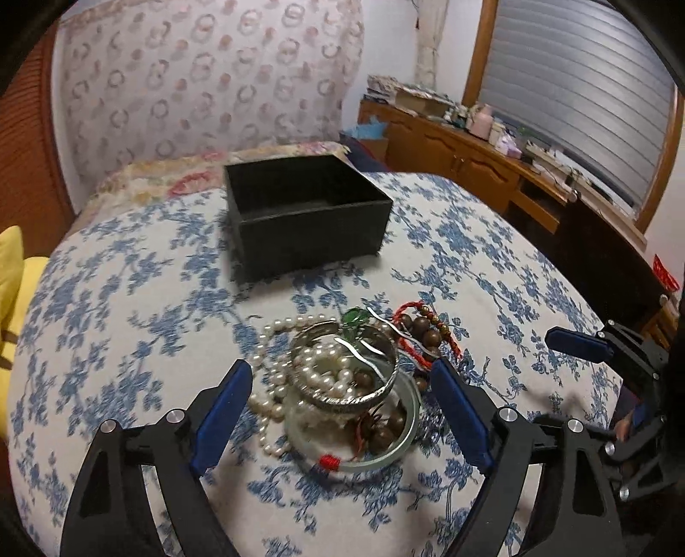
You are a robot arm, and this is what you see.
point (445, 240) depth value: 29.0cm
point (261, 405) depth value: 13.8cm
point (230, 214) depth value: 23.0cm
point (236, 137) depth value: 163.7cm
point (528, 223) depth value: 112.2cm
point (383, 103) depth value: 167.6cm
